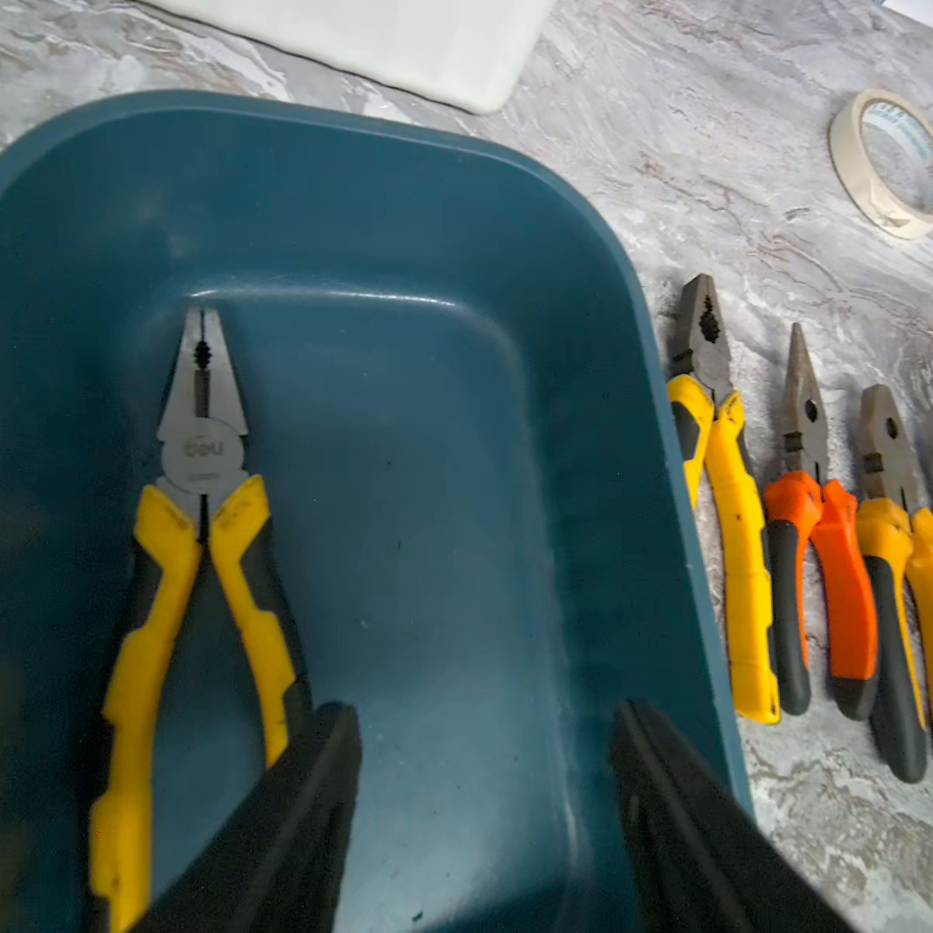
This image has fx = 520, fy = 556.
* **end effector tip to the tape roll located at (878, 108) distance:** 0.44 m
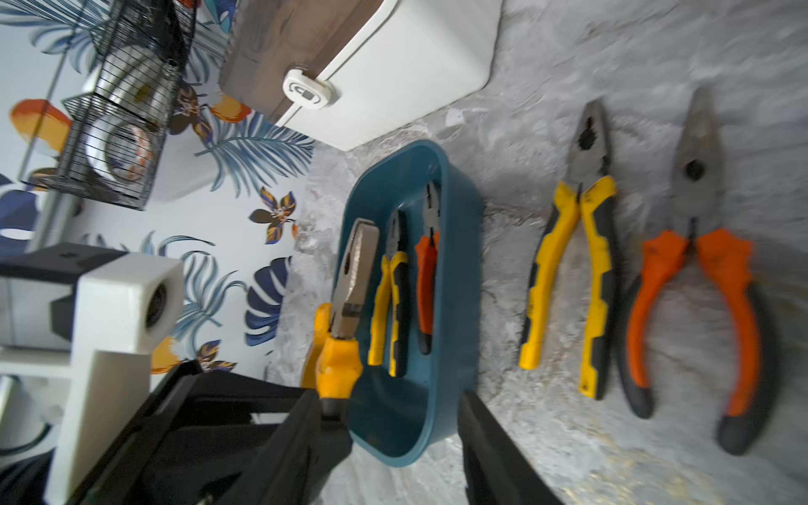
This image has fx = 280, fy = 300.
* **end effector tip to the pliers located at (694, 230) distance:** 0.17 m
